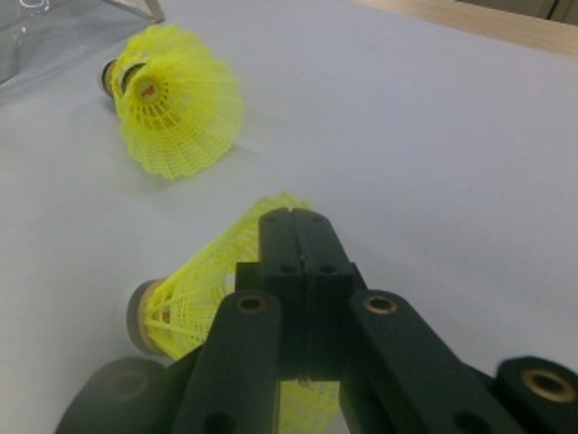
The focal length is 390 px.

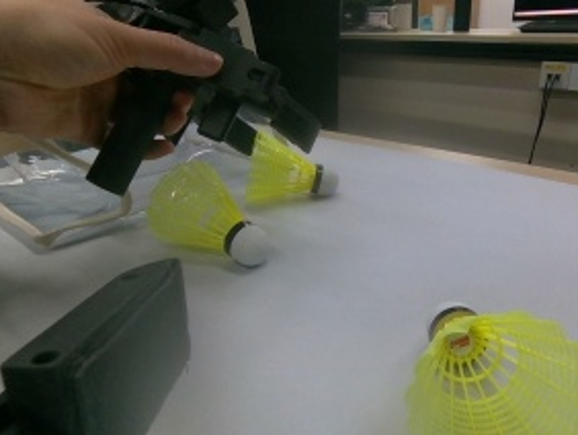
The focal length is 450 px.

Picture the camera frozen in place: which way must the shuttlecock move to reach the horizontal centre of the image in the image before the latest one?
right
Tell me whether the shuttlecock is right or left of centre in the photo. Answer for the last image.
left
